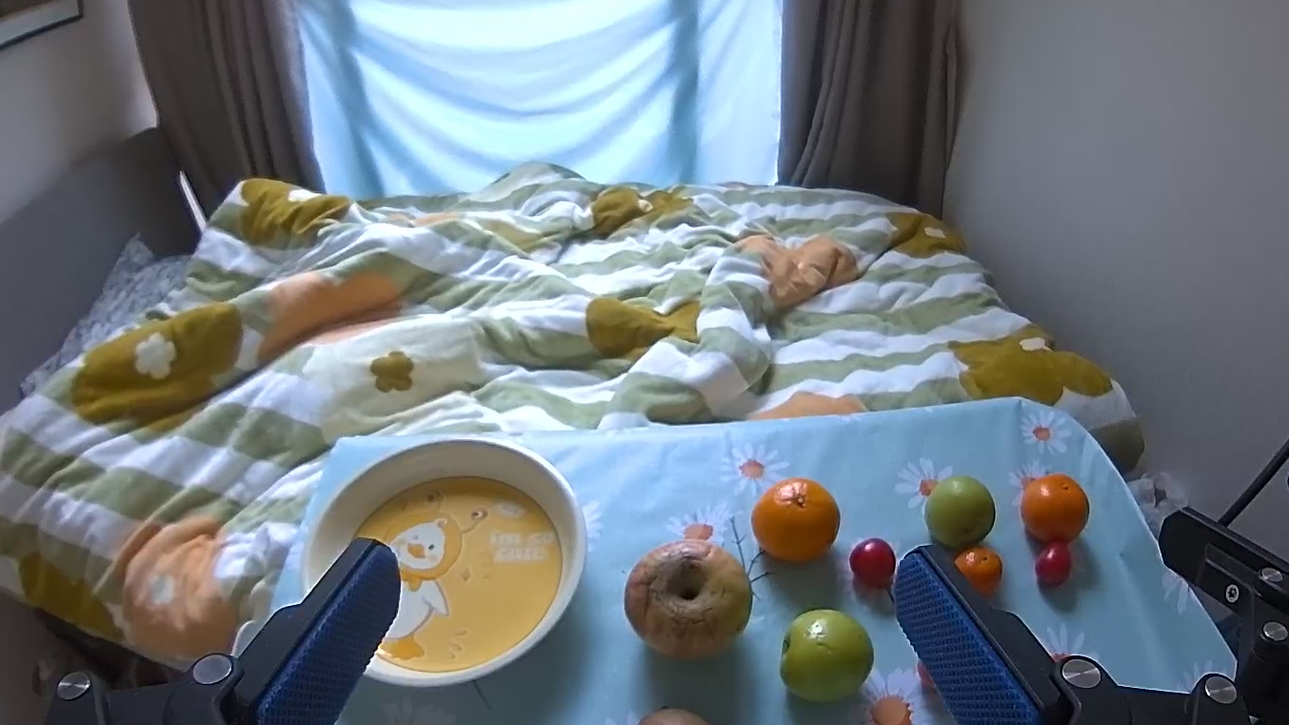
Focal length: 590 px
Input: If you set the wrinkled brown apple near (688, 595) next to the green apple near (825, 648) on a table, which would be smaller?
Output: green apple
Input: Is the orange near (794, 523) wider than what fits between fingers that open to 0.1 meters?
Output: nope
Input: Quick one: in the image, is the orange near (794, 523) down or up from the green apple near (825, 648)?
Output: up
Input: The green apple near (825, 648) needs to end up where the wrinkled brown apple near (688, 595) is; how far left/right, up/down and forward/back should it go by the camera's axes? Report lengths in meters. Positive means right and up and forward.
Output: -0.072, 0.023, 0.029
